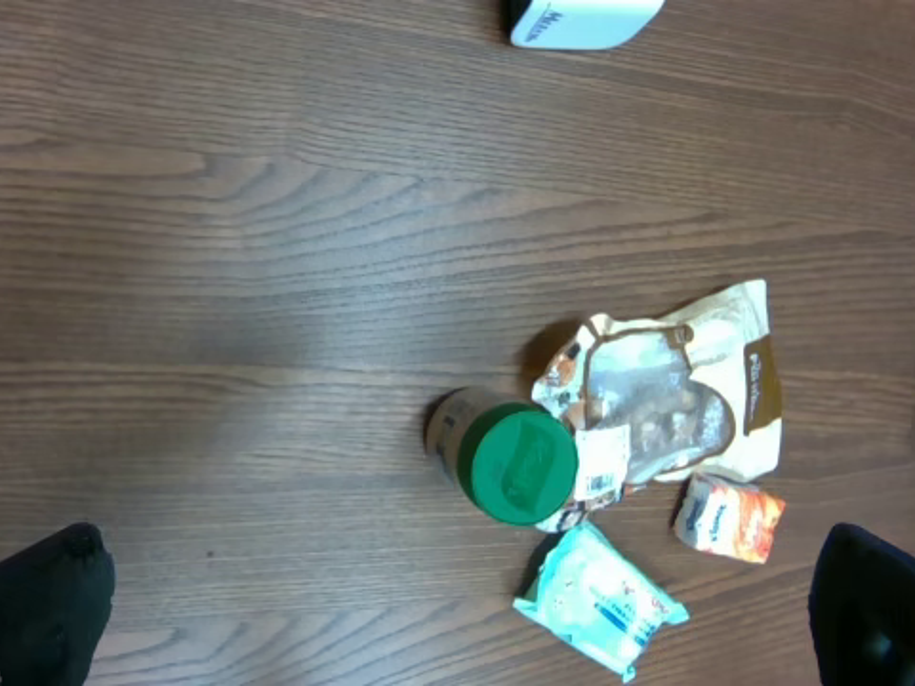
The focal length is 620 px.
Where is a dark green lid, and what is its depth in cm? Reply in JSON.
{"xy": [519, 460], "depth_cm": 33.8}
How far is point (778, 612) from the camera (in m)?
0.52
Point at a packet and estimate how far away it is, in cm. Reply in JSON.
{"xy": [595, 601], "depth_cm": 43.5}
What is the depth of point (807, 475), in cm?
51.3
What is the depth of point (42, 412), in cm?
34.2
